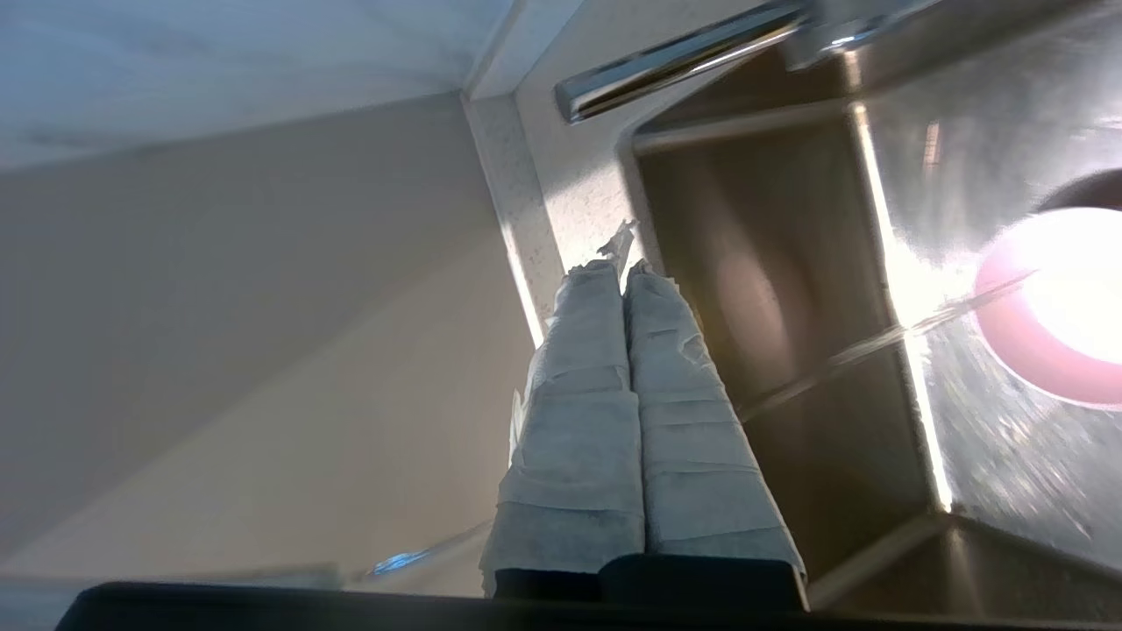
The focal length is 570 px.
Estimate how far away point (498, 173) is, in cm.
56.1
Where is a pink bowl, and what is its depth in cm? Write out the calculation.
Position in the image: (1051, 307)
Opposite edges: (1046, 209), (1046, 393)
Size in the image = 393 − 209 = 184 px
Physical size ≈ 11.5 cm
Depth = focal length × physical size ÷ size in the image = 570 × 11.5 ÷ 184 = 35.6 cm
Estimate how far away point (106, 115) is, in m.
0.392
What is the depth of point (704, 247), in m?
0.435
